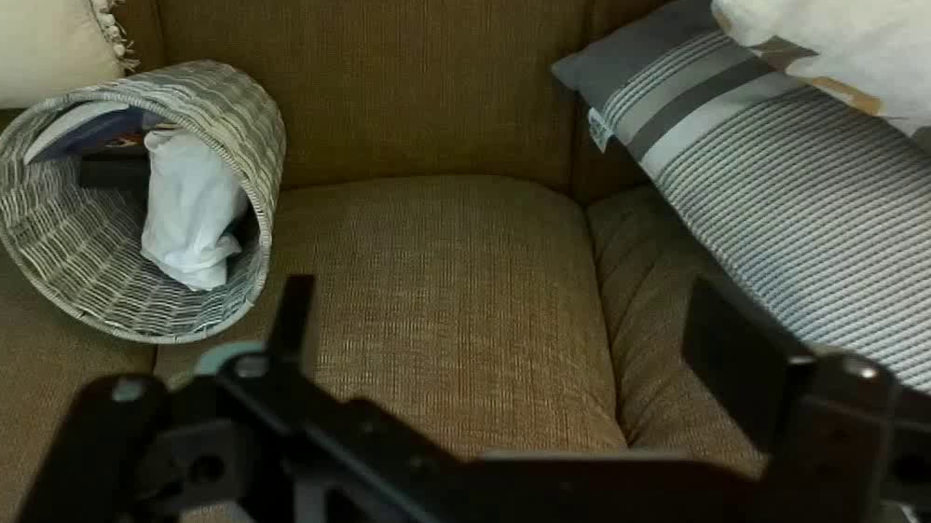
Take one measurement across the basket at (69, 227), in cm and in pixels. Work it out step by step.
True span ≈ 28.4 cm
Opposite edges: (115, 81), (180, 342)
Apparent span = √((180 − 115)² + (342 − 81)²) = 269 px
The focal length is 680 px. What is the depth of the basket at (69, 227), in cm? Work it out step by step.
Depth = focal length × true span ÷ apparent span = 680 × 28.4 ÷ 269 = 71.8 cm
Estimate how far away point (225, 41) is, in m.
0.852
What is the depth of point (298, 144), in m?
0.914
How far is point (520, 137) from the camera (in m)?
0.887
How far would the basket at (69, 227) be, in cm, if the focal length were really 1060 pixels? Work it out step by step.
Depth = focal length × true span ÷ apparent span = 1060 × 28.4 ÷ 269 = 111.9 cm
